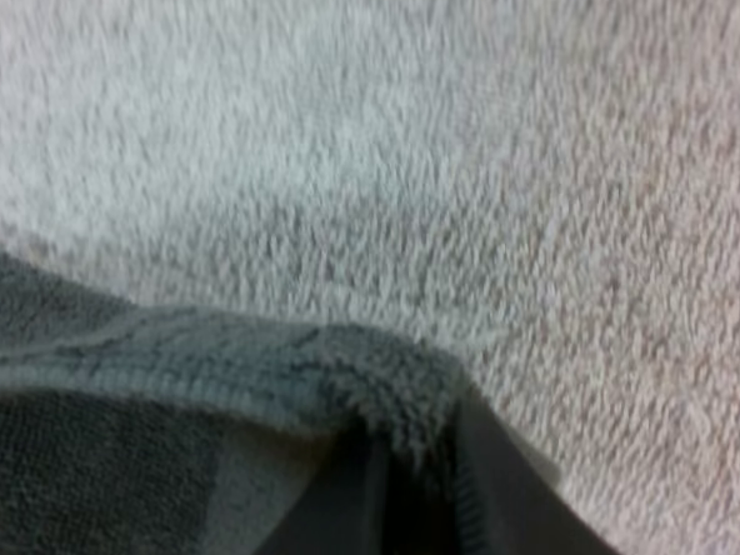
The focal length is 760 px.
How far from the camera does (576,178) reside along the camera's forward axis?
16.5cm

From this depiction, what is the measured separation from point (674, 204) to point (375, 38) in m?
0.073

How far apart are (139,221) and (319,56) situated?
5.6 centimetres

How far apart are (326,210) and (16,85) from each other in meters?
0.077

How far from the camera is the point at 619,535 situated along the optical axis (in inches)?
6.67

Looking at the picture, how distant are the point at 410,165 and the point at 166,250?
0.059m

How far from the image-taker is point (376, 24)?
16.7 cm

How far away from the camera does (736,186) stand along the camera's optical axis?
16.1 cm

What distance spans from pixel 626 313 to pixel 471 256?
1.40 inches

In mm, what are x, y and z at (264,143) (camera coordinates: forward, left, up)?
(172, 24, 30)

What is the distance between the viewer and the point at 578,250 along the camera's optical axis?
166 mm

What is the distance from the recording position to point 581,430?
0.169 metres

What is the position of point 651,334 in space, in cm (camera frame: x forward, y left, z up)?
(16.5, -6.1, -1.2)

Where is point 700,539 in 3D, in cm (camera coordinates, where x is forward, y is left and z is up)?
(16.7, -7.3, -5.8)

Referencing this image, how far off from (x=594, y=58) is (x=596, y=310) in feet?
0.176

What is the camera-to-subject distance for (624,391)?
0.167 meters

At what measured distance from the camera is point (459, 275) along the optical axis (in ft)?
0.555

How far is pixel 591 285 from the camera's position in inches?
6.53
